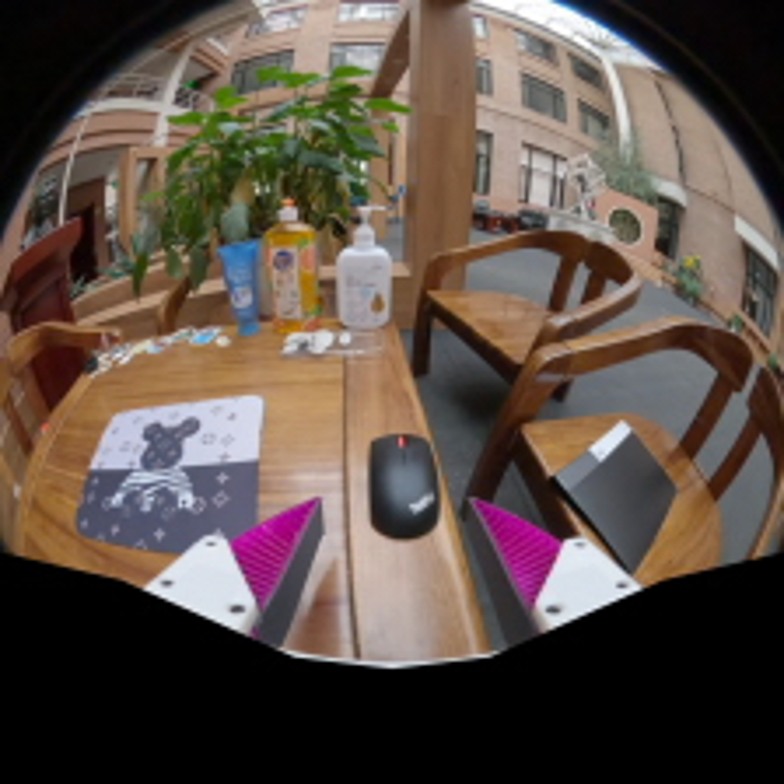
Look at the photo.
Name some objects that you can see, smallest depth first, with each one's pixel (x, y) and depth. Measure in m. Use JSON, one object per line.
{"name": "black computer mouse", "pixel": [400, 474], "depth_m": 0.237}
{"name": "bear print mouse pad", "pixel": [169, 477], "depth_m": 0.238}
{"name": "orange dish soap bottle", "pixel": [292, 243], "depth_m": 0.395}
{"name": "blue tube", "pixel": [236, 260], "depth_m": 0.411}
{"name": "white pump bottle", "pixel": [362, 271], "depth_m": 0.438}
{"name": "wooden chair", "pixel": [505, 334], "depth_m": 0.889}

